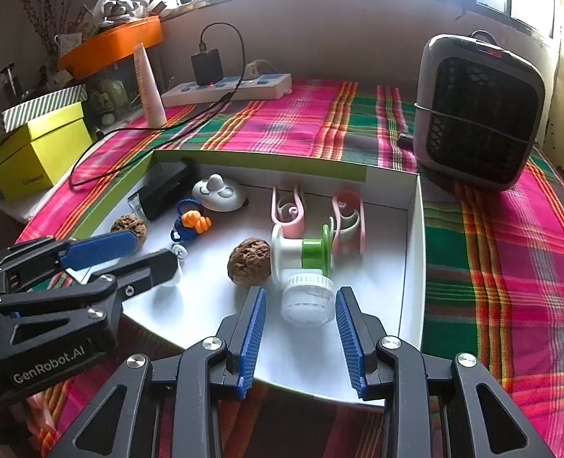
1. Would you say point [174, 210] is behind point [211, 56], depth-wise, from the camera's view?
No
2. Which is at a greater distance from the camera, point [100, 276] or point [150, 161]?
When point [100, 276] and point [150, 161] are compared by camera distance, the farther is point [150, 161].
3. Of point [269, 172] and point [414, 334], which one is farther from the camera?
Between point [414, 334] and point [269, 172], the one lying at greater depth is point [269, 172].
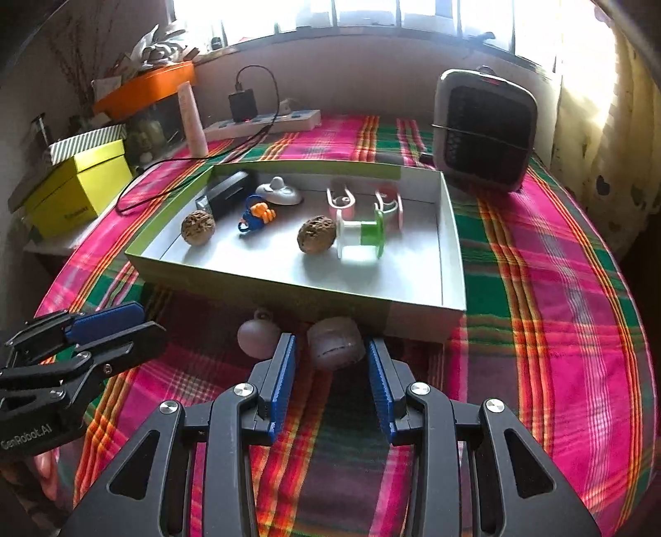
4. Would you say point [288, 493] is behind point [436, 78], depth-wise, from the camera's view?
No
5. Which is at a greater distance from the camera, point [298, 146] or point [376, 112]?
When point [298, 146] and point [376, 112] are compared by camera distance, the farther is point [376, 112].
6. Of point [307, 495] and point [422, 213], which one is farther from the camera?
Between point [422, 213] and point [307, 495], the one lying at greater depth is point [422, 213].
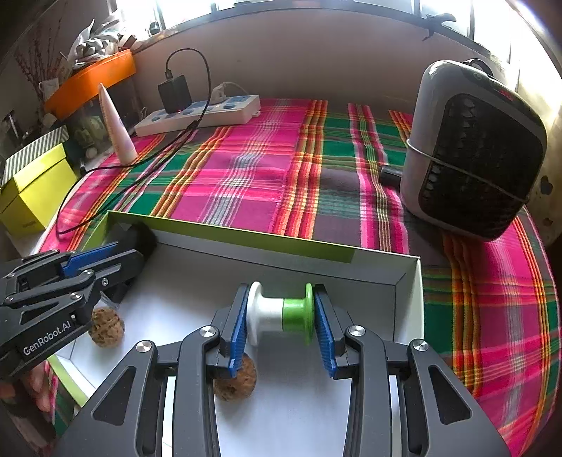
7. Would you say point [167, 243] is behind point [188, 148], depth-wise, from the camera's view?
No
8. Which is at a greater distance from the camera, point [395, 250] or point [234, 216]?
When point [395, 250] and point [234, 216] are compared by camera distance, the farther is point [234, 216].
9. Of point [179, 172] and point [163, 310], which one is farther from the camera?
Between point [163, 310] and point [179, 172], the one lying at greater depth is point [179, 172].
